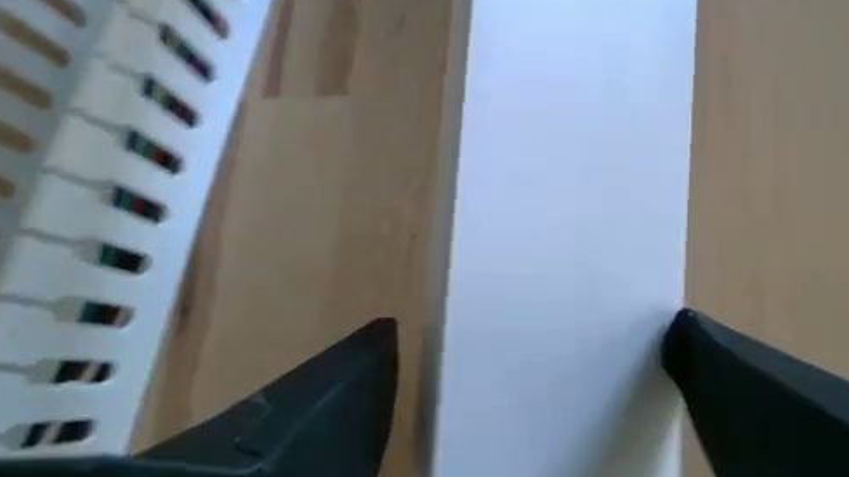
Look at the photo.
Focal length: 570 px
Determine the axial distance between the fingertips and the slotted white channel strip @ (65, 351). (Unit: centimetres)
2.0

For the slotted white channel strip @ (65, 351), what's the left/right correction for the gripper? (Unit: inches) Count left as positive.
+4.4

